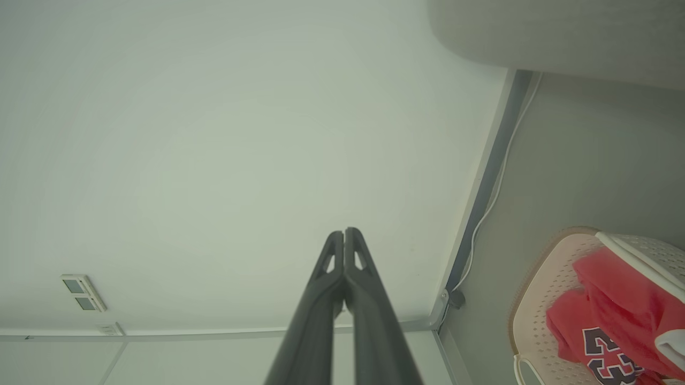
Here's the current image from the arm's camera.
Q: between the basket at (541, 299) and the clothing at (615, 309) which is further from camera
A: the basket
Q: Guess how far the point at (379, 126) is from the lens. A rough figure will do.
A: 689 mm
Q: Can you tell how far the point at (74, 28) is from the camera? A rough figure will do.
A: 513 mm
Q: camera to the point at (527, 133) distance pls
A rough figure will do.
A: 668 mm
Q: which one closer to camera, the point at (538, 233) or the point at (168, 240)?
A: the point at (538, 233)
